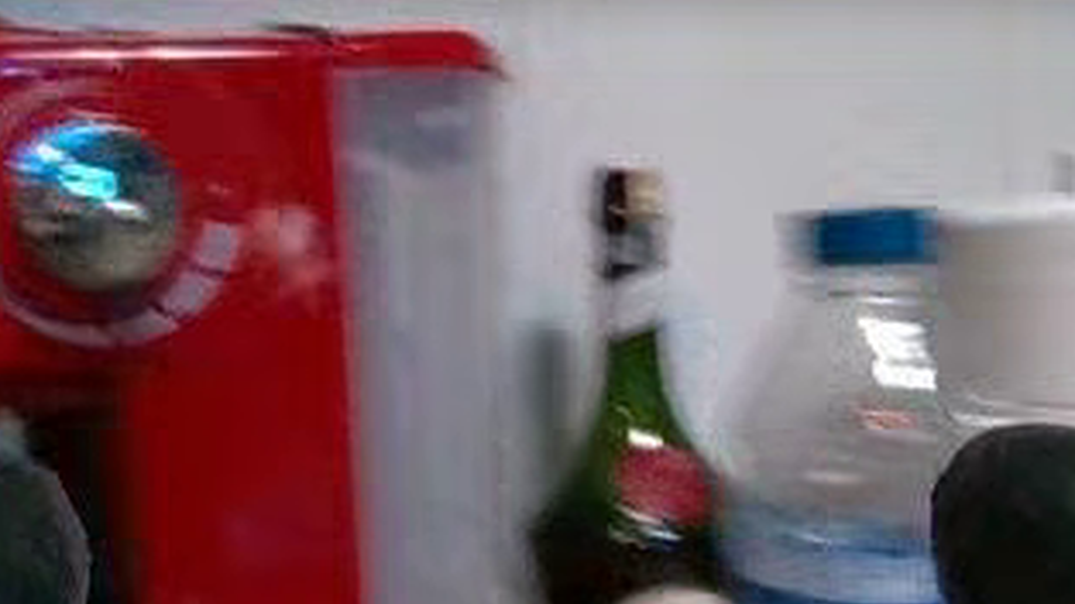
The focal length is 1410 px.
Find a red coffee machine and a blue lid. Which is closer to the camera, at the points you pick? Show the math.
Red coffee machine: at (200, 255), depth ≈ 39.9 cm
Blue lid: at (843, 235), depth ≈ 29.9 cm
Compare the depths: 29.9 < 39.9
Answer: blue lid
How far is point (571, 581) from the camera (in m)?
0.575
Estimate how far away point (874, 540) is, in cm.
28.8
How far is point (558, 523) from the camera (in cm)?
59.2
